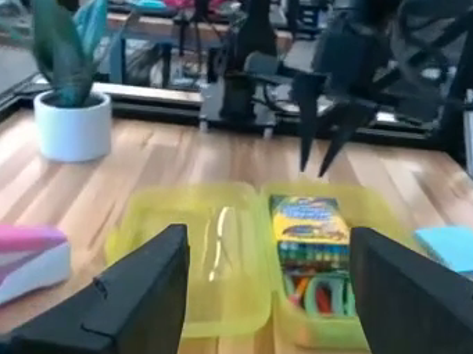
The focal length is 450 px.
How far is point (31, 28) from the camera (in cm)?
49.8
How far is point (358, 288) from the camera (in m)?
0.098
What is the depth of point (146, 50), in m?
1.880
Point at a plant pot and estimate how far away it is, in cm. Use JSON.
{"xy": [74, 127], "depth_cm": 57.5}
